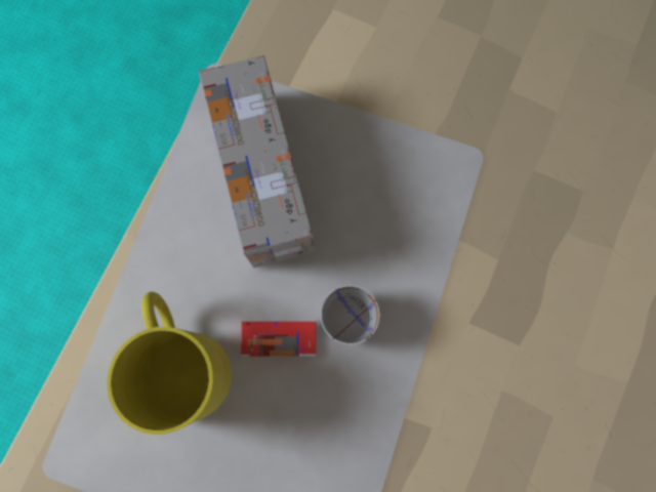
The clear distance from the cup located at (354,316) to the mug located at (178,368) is 9.4 centimeters.
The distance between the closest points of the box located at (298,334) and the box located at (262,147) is 5.3 centimeters.
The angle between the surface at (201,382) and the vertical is 90°.
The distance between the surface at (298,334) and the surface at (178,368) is 11.9 centimeters.
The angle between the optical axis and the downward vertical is 11°.
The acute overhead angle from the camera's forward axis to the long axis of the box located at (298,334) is 86°.
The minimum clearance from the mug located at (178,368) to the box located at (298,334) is 1.3 centimeters.
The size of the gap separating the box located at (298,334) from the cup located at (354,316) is 0.8 centimeters.
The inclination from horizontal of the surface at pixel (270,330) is 0°.
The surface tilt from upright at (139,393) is 0°.
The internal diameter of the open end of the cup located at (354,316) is 5.1 centimeters.
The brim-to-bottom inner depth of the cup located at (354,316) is 4.0 centimeters.
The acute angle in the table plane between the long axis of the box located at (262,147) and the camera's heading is 19°.
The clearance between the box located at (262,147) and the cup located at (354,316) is 4.6 centimeters.
